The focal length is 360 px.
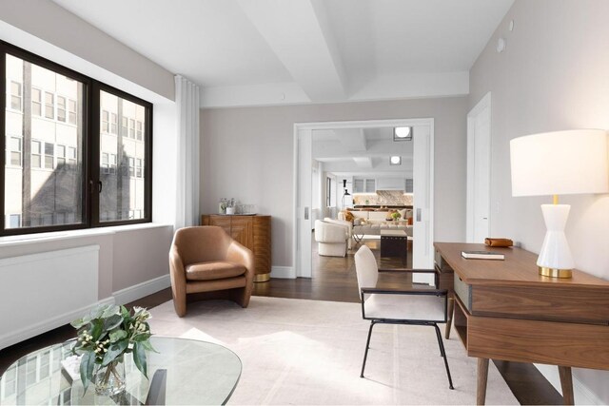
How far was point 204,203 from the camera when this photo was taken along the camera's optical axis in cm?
570

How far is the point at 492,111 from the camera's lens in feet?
11.9

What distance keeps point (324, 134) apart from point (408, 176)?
6511mm

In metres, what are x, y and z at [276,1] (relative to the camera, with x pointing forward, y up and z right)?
(2.68, 1.49, -0.21)

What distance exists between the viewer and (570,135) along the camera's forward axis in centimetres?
167

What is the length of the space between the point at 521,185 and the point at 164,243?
14.0 feet

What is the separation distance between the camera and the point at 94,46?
3588mm

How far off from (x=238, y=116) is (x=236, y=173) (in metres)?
0.88

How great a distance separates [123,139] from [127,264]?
156cm

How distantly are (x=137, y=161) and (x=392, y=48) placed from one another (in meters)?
3.51

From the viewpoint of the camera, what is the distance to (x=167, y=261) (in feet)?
16.2

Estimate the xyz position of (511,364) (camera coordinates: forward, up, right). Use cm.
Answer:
(268, -119, 153)

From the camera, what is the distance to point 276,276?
546 cm

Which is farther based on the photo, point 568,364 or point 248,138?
point 248,138

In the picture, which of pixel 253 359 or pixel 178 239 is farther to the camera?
pixel 178 239

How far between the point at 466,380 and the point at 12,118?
13.5 ft

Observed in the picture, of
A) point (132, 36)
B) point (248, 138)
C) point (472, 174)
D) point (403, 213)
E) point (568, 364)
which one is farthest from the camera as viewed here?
point (403, 213)

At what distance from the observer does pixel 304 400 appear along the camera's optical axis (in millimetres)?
2121

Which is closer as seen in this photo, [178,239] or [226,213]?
[178,239]

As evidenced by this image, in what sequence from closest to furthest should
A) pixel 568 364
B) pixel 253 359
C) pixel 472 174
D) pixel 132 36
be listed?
1. pixel 568 364
2. pixel 253 359
3. pixel 132 36
4. pixel 472 174

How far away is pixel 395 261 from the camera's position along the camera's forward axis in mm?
6996

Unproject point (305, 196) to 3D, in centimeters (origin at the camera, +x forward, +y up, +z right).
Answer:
(551, 10, 2)

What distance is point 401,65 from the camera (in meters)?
4.62
